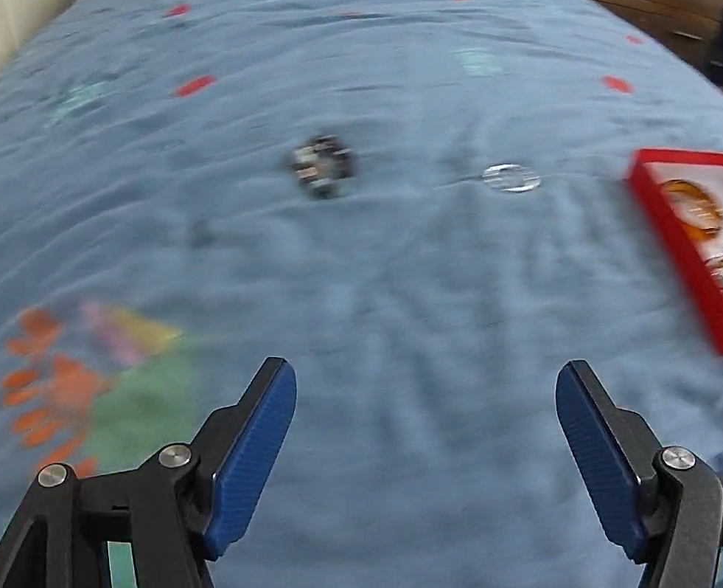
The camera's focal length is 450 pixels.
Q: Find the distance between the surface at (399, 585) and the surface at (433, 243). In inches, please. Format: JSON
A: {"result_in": 8.9}
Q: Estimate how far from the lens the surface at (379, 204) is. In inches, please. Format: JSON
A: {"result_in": 13.5}
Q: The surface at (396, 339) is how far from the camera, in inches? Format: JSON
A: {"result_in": 10.9}
